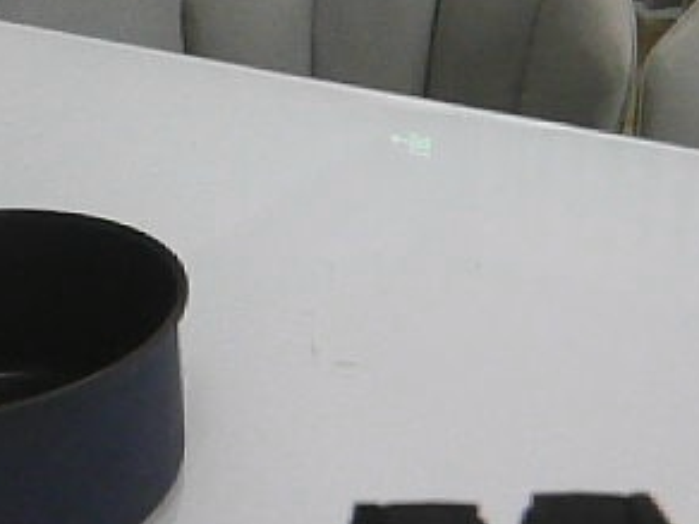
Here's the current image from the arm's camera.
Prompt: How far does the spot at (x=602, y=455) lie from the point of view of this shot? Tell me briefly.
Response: Maybe 52.8 cm.

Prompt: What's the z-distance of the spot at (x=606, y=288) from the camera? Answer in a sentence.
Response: It's 67.7 cm away.

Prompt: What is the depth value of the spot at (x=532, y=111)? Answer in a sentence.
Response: I'd say 116.9 cm.

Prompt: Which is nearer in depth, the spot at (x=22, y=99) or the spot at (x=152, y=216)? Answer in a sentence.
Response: The nearer one is the spot at (x=152, y=216).

